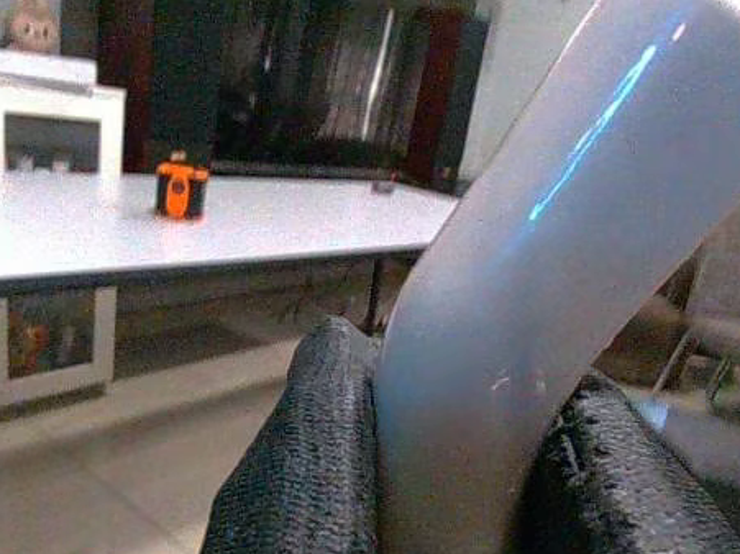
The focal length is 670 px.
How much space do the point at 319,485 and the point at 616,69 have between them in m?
0.050

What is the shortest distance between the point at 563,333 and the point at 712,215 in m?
0.020

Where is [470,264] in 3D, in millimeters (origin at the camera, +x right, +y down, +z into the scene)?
(11, -1, 70)

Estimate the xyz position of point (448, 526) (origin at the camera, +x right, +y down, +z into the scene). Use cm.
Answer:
(0.9, 2.8, 7.2)

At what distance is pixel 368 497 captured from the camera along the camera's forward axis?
2.47 inches

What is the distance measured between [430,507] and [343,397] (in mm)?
15

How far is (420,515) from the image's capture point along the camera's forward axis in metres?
0.072

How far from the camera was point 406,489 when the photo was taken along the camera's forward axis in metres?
0.072

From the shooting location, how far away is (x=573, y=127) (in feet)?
0.223

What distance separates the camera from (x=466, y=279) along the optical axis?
0.230 feet

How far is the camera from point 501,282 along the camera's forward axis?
0.223 ft

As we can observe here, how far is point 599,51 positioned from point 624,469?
0.042m

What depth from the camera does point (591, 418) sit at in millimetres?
71

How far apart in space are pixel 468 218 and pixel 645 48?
2.4 centimetres

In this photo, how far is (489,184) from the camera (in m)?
0.074

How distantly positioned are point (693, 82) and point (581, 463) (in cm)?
3.9

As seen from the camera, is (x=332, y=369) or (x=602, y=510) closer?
(x=602, y=510)

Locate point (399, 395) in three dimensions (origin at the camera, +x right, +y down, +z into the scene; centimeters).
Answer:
(0.3, 1.3, 7.2)

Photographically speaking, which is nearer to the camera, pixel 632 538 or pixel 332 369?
pixel 632 538

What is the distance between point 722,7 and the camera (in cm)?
6.4
